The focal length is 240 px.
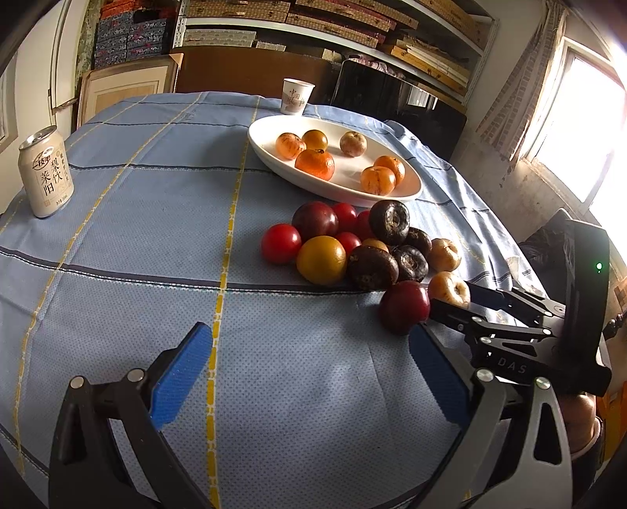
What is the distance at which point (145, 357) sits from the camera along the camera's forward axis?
0.111 metres

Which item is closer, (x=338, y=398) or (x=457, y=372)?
(x=457, y=372)

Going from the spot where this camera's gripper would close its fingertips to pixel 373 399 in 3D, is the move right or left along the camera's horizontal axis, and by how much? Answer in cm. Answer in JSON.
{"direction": "right", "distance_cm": 4.0}

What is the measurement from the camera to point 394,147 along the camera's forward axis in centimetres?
52.2

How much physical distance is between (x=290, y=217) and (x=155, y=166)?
0.608 feet

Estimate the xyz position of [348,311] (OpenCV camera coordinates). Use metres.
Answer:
(0.029, 0.040, 0.177)

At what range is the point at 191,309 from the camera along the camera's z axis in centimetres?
14.4

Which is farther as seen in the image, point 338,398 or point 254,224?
point 254,224

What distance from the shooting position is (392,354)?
0.519 feet

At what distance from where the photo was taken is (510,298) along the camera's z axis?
170 mm

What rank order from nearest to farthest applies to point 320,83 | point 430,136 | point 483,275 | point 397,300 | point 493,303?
point 397,300, point 493,303, point 483,275, point 320,83, point 430,136

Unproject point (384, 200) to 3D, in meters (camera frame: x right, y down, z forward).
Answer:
(0.068, -0.053, 0.211)

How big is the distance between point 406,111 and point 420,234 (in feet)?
4.494

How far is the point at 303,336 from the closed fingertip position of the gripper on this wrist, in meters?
0.028

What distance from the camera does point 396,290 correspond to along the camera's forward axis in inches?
6.51

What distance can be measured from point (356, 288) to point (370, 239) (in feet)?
0.156

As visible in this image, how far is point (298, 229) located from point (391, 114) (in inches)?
54.10

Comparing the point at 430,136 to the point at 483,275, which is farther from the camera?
the point at 430,136

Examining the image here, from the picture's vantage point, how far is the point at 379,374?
14.4cm

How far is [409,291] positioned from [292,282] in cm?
8.7

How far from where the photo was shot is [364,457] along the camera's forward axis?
10.0 cm

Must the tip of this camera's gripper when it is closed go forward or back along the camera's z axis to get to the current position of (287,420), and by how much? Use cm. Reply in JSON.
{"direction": "back", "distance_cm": 1.9}

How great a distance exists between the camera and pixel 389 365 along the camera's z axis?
15.1 cm

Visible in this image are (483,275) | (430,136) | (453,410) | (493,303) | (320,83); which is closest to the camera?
(453,410)

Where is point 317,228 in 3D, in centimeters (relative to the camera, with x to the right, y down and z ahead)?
(0.6, -2.4, 19.1)

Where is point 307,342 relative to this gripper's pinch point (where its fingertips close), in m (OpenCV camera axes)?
(-0.002, 0.020, 0.020)

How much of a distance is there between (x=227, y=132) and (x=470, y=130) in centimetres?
169.7
